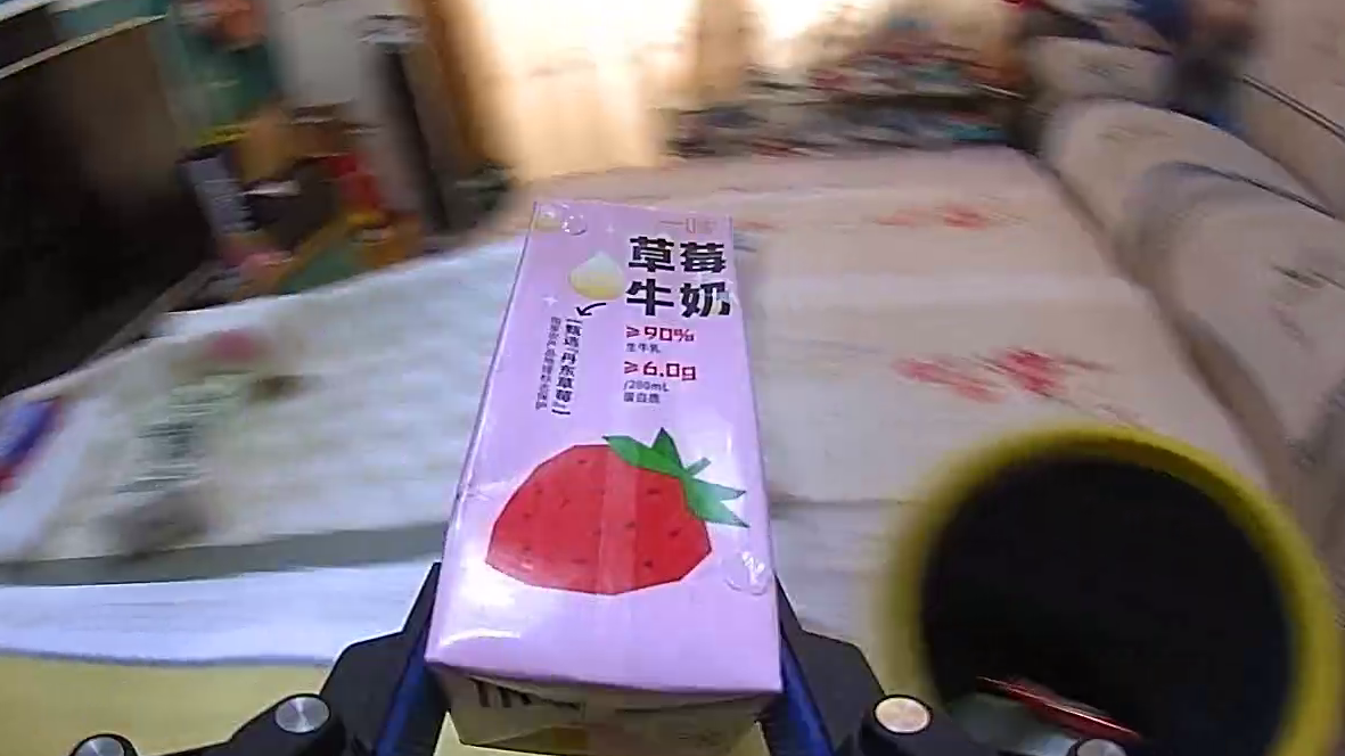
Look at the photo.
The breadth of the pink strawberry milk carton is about 2 in.
